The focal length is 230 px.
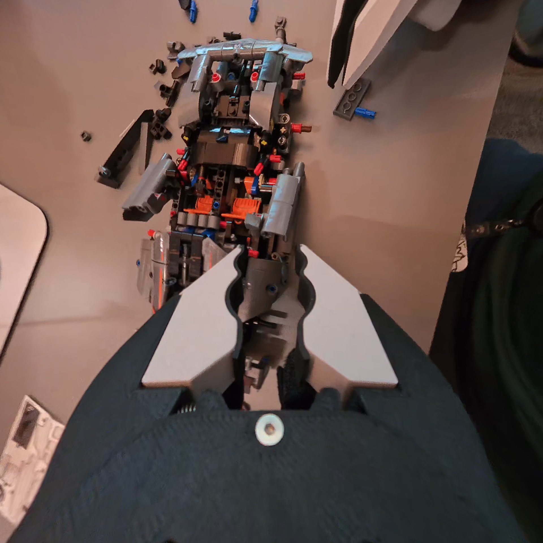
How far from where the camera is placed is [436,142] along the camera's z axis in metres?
0.175

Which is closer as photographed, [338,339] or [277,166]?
[338,339]

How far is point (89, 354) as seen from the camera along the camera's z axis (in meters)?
0.248

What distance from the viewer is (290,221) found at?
0.511ft

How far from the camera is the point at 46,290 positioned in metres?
0.261

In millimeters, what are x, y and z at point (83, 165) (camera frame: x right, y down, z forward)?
(-206, -115, 249)

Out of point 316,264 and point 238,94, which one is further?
point 238,94

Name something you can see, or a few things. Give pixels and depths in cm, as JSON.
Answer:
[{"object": "long black panel", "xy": [123, 158], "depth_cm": 22.8}, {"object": "flat grey plate", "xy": [351, 99], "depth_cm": 18.4}]

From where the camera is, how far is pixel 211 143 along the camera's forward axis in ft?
0.560

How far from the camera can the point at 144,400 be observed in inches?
2.29

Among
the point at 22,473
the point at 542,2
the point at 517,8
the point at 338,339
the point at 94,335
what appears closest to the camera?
the point at 338,339

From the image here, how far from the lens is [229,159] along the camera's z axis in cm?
16.5

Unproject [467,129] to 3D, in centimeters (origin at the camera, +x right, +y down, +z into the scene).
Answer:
(14.6, -10.6, 17.0)

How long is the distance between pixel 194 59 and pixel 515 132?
3.591 ft

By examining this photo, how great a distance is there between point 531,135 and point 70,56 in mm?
1207

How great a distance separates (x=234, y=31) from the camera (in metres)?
0.209

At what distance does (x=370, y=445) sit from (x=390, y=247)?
16.4 cm

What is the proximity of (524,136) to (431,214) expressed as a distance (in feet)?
3.299
